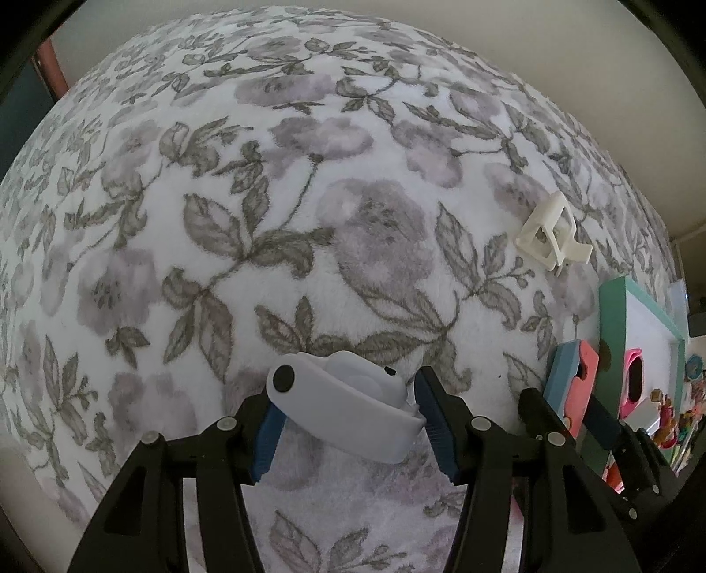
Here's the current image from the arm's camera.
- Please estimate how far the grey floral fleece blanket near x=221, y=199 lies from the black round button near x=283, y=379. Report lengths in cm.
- 10.8 cm
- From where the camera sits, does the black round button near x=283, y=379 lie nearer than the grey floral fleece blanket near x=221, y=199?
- yes
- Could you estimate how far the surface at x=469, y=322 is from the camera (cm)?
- 13.7 cm
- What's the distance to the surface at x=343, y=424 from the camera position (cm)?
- 7.9 cm
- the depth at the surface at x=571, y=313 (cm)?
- 15.2 cm
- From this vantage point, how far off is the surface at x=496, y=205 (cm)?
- 15.9 cm
